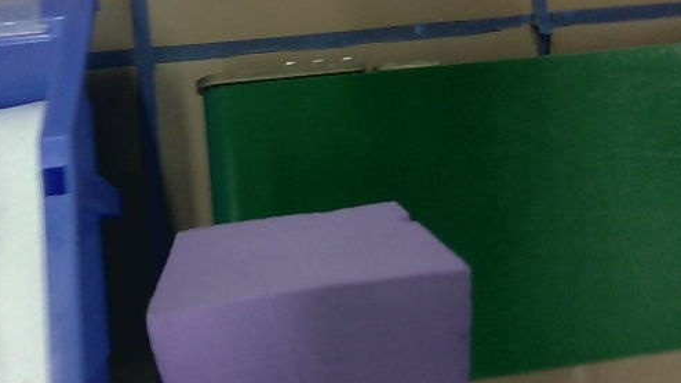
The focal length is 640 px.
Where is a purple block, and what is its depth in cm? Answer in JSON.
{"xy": [317, 365], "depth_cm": 12.0}
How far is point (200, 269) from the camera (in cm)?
13.7
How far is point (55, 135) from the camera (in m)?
0.233
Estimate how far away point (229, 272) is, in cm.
13.2
